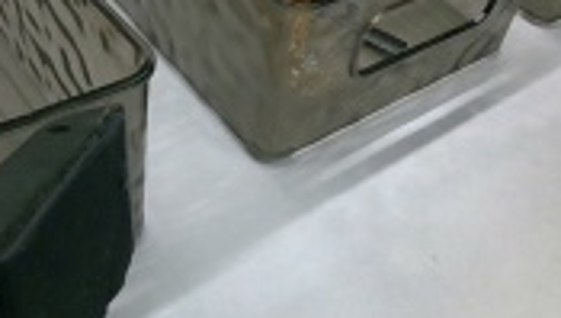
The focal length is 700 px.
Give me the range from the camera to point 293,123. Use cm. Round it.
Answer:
26 cm
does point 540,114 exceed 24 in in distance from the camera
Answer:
No
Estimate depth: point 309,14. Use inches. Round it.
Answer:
8 in
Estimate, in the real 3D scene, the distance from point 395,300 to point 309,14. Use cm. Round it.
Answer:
10 cm
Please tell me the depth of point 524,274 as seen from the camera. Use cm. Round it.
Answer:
25 cm
